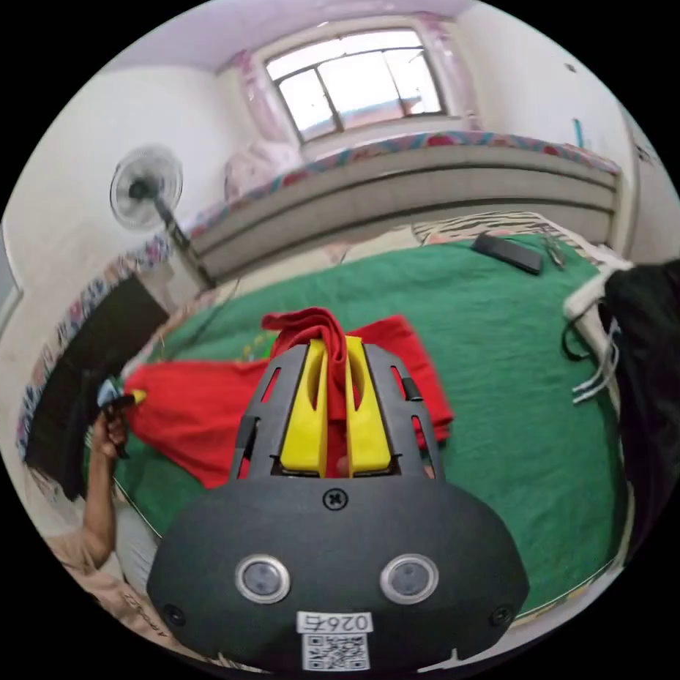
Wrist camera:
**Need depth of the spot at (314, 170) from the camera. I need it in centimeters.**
Estimated at 87.5 cm.

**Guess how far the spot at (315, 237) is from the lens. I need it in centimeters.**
I'd estimate 117.1 cm.

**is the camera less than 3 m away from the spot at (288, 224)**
Yes.

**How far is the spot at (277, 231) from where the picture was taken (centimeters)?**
116.1 cm, roughly.

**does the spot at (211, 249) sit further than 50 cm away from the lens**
Yes.

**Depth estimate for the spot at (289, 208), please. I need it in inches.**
The spot at (289, 208) sits about 41.4 in away.

